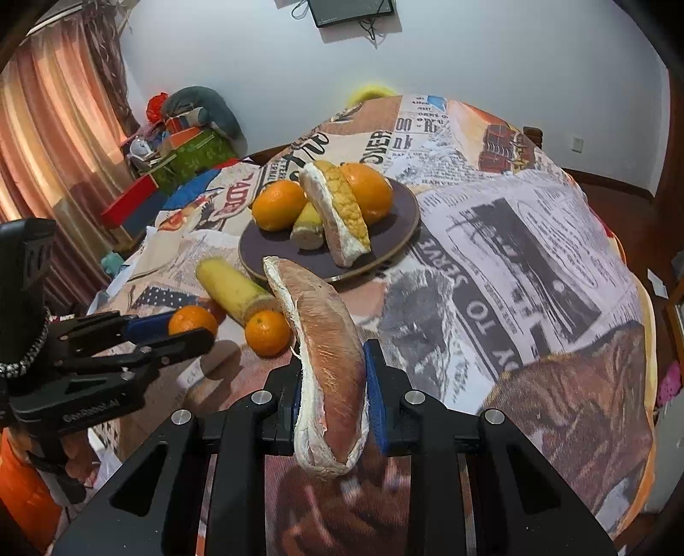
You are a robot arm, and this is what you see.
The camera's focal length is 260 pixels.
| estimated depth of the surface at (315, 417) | 6.9 centimeters |
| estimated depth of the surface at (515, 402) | 12.1 centimeters |
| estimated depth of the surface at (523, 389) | 12.5 centimeters |
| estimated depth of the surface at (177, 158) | 123.8 centimeters |
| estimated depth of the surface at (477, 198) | 25.4 centimeters |
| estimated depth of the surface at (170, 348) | 13.1 centimeters |
